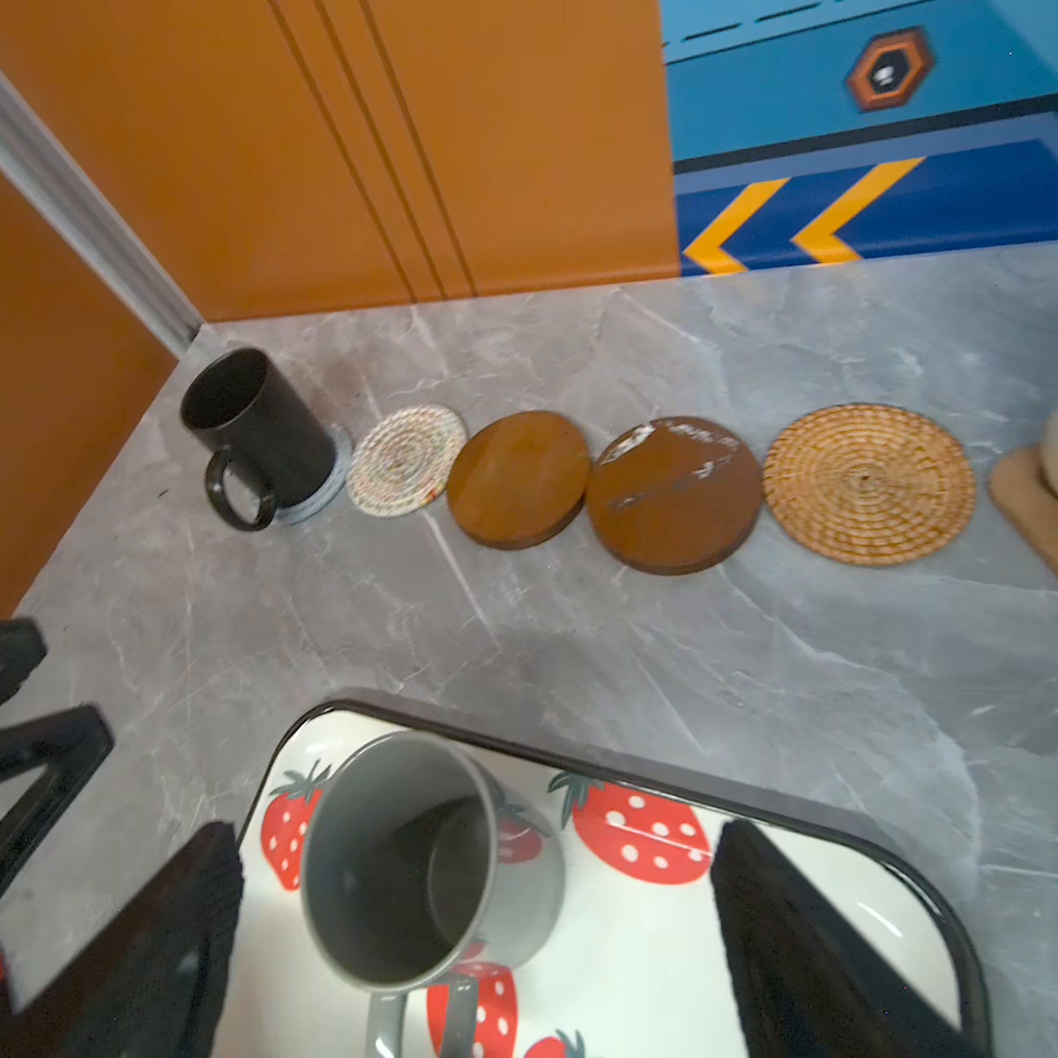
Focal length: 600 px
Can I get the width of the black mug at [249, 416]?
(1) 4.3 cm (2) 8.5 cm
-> 2
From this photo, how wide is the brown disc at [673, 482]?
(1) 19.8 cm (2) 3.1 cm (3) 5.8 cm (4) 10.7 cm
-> 4
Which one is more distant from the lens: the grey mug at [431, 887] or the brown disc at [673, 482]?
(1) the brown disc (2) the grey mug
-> 1
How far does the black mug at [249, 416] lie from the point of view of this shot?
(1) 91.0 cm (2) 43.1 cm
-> 2
